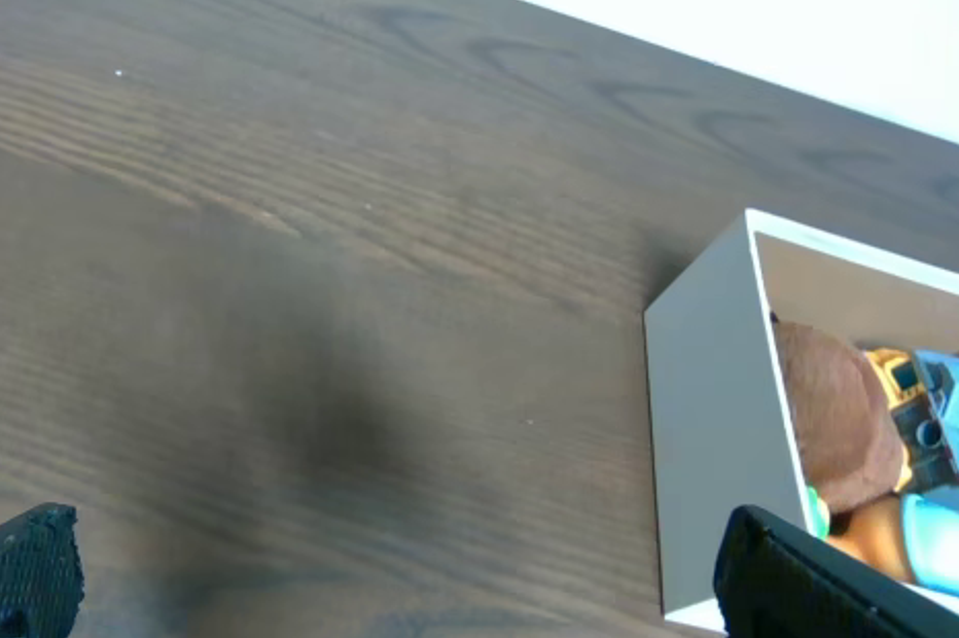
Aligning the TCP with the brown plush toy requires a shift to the right.
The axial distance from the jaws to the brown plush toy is 17 cm.
